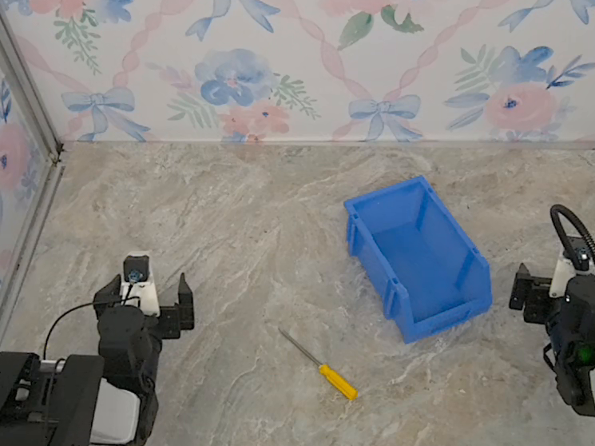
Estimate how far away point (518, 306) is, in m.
0.908
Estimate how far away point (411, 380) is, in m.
0.914
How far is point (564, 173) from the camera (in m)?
1.180
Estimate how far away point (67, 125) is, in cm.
122.6
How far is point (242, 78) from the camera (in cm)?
114.0
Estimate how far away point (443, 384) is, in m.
0.914
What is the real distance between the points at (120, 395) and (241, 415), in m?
0.269
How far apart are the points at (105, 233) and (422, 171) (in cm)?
61.8
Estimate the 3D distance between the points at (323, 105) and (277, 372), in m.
0.534
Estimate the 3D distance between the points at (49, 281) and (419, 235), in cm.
65.6
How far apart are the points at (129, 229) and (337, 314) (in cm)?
41.5
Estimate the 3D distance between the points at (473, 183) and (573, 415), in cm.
46.0
